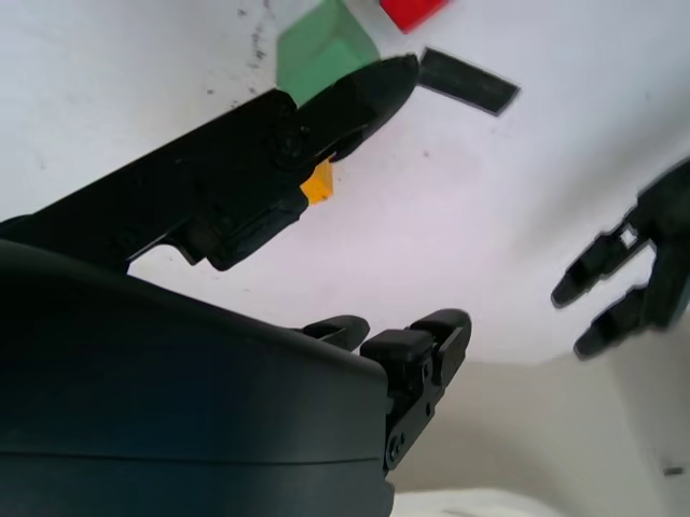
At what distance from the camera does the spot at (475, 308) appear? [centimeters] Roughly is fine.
69cm

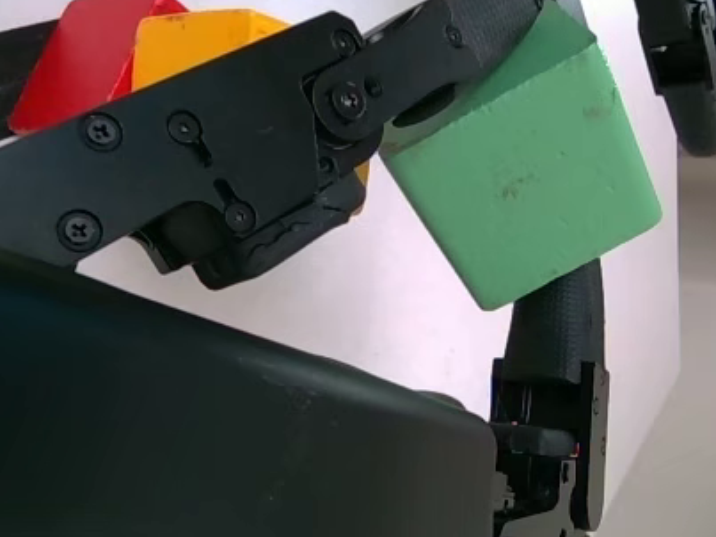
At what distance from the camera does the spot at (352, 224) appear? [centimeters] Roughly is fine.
35cm

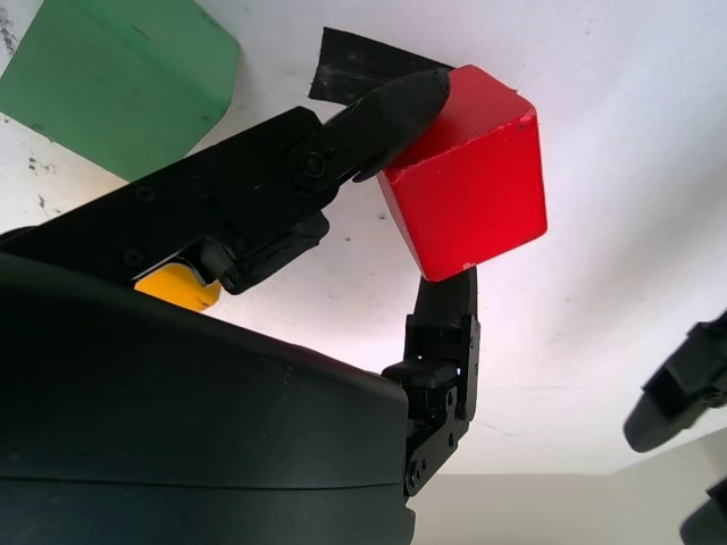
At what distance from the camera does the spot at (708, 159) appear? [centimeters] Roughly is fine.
23cm

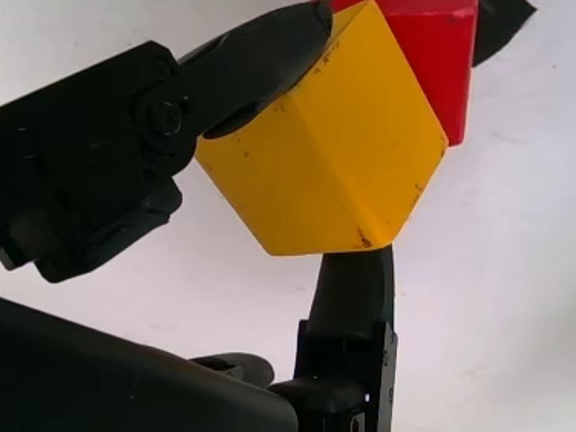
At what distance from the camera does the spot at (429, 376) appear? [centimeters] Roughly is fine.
40cm

